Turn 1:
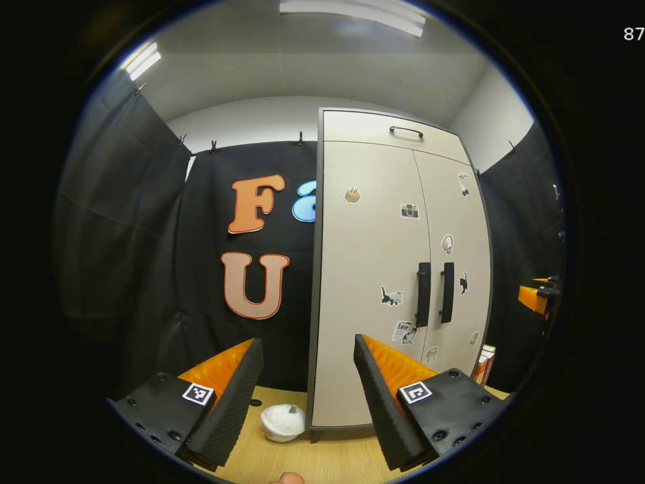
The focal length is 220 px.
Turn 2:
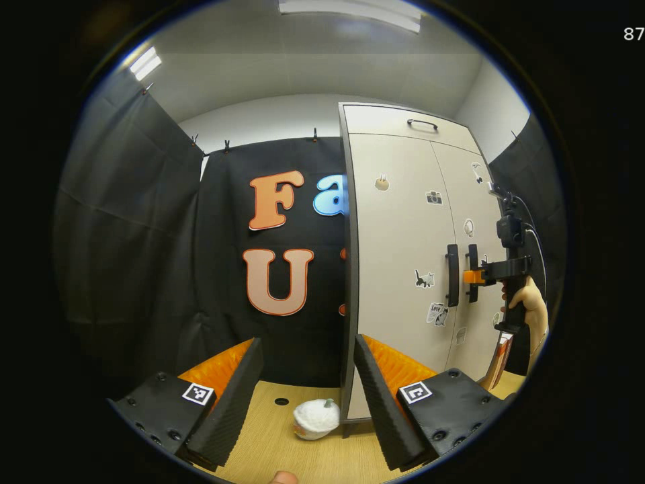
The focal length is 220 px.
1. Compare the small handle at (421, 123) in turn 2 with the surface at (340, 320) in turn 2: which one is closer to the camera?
The small handle at (421, 123) in turn 2.
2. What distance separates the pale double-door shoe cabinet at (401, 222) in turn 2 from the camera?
52.7 centimeters.
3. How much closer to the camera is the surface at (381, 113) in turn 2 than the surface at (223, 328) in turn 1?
50.9 centimeters.
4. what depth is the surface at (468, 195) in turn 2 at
54.7 centimeters.
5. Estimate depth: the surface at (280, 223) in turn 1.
120.4 centimeters.
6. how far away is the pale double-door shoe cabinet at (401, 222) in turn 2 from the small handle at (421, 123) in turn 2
45.1 centimeters.
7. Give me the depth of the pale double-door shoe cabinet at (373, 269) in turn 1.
51.5 centimeters.
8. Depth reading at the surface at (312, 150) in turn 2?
130.0 centimeters.
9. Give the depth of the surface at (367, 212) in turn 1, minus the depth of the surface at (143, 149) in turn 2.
-20.4 centimeters.
